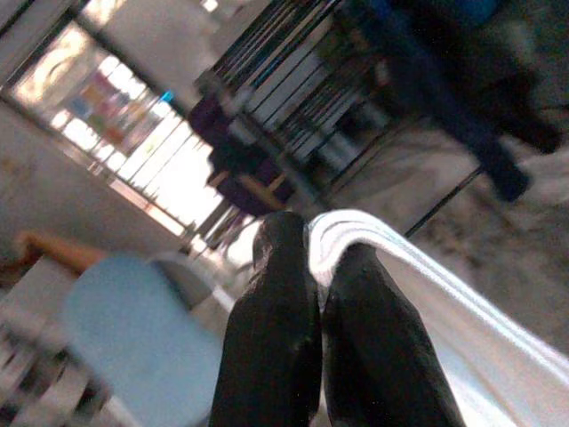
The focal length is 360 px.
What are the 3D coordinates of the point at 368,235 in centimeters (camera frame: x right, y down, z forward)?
(1.9, 0.6, 8.3)

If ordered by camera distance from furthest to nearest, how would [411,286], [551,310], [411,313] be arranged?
[551,310]
[411,286]
[411,313]

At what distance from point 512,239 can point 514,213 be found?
0.095 meters

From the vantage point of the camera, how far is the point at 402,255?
87 mm

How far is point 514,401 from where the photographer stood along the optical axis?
106 mm

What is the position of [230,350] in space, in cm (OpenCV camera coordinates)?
(-0.9, 2.4, 6.0)

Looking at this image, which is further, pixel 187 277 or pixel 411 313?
pixel 187 277

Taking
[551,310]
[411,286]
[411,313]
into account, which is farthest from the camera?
[551,310]

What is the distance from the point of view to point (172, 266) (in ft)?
2.821

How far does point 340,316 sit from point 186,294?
84.3cm

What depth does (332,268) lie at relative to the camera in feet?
0.232

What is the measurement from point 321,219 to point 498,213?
3.737 feet

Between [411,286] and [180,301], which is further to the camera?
[180,301]

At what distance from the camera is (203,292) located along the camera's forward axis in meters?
0.845

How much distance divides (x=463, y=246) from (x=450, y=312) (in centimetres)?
107.9

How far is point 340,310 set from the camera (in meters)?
0.064

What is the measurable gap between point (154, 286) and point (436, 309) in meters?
0.798

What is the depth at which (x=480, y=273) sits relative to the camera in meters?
0.964

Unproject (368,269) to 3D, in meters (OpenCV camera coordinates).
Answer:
(0.016, 0.011, 0.070)

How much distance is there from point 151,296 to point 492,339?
2.602 feet

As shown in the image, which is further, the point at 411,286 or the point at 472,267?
the point at 472,267

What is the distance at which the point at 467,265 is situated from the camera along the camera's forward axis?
1.008 meters

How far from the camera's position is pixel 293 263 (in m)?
0.071
